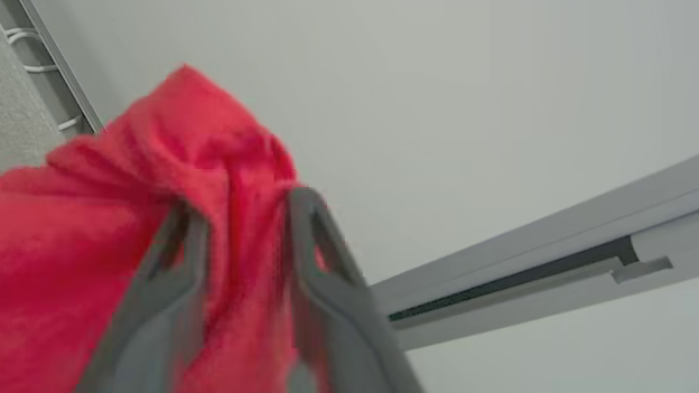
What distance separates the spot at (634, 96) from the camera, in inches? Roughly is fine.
roughly 14 inches

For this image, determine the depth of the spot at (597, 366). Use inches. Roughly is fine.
roughly 17 inches

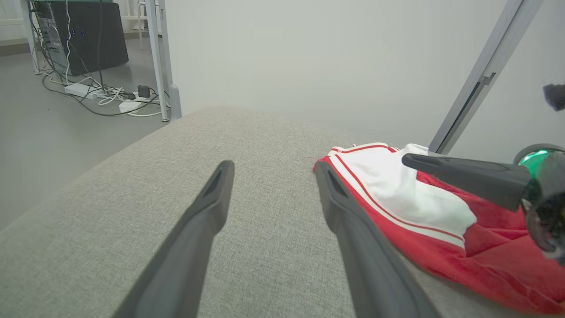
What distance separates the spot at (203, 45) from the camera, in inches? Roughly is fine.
roughly 31 inches

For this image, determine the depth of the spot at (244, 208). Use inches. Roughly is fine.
roughly 9 inches

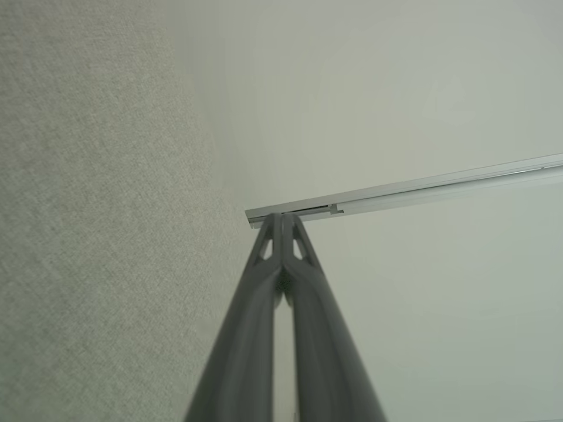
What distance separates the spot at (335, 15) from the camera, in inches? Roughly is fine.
roughly 22 inches

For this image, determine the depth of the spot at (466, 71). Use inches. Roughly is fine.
roughly 22 inches

